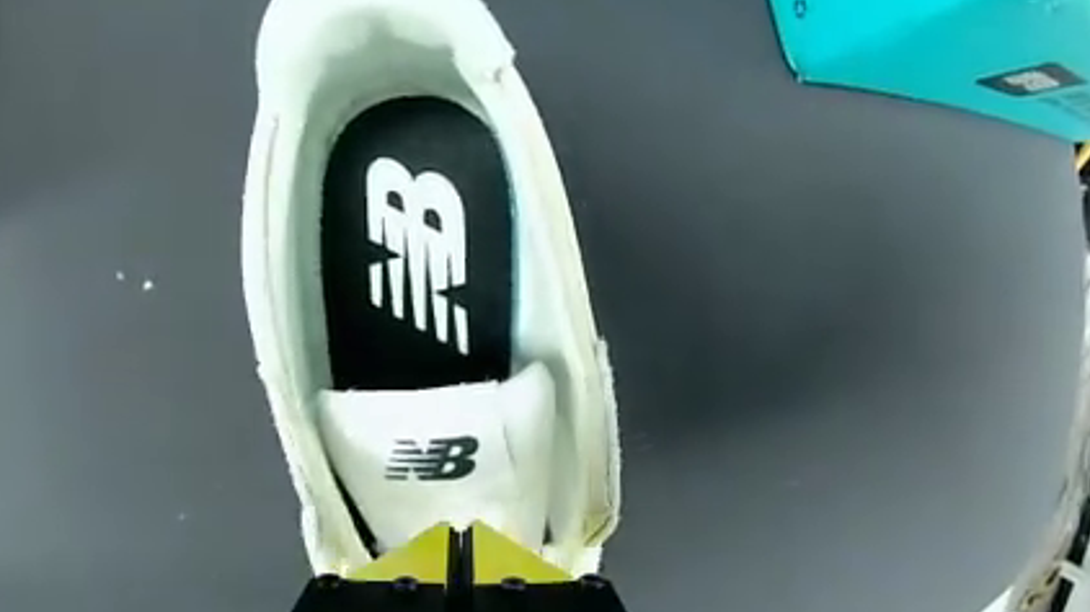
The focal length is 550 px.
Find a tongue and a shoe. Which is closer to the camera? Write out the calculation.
Tongue: pixel (455, 455), depth ≈ 12.3 cm
Shoe: pixel (427, 347), depth ≈ 16.7 cm
Compare the depths: 12.3 < 16.7
Answer: tongue
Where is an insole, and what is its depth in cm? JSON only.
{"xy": [417, 187], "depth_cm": 15.8}
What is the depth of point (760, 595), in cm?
23.3
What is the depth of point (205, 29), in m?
0.19
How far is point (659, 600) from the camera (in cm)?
22.9
